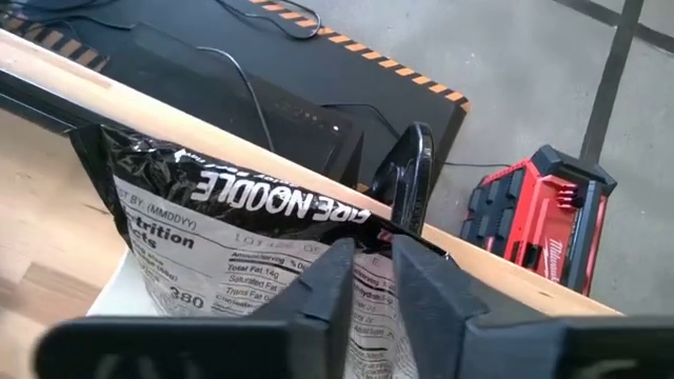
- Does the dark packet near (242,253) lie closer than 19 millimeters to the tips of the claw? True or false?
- False.
